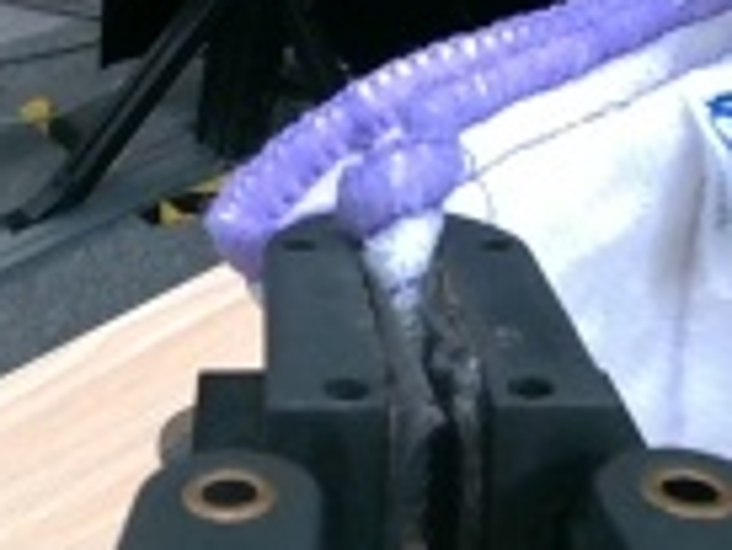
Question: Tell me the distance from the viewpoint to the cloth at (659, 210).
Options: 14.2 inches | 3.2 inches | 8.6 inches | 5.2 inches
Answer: 5.2 inches

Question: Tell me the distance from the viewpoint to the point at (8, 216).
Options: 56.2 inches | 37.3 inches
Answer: 56.2 inches

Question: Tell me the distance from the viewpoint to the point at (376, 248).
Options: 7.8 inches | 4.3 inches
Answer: 4.3 inches

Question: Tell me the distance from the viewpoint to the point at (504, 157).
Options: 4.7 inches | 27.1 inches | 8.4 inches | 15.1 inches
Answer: 4.7 inches

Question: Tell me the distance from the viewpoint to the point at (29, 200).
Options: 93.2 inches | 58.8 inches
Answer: 58.8 inches

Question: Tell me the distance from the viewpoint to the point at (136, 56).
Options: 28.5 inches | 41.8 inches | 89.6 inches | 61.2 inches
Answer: 61.2 inches

